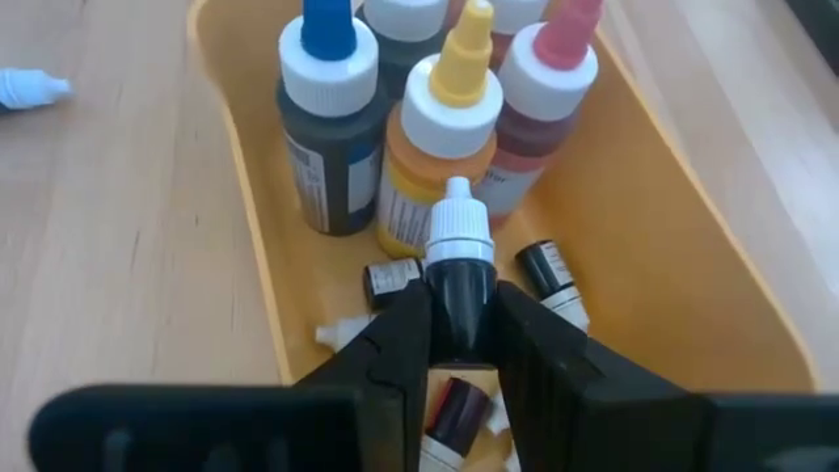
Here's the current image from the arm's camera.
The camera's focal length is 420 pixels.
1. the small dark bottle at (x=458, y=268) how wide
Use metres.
The small dark bottle at (x=458, y=268): about 0.017 m.
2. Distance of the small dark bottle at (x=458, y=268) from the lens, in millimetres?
It's 95 mm away.
